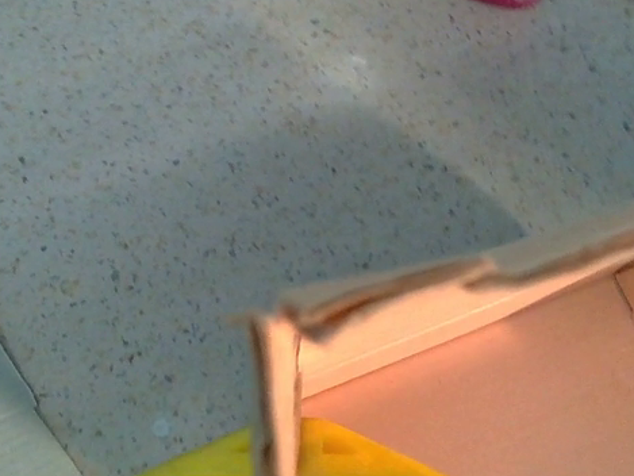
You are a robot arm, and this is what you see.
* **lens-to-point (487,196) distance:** 24.8cm
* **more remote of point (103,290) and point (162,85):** point (162,85)
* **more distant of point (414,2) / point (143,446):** point (414,2)
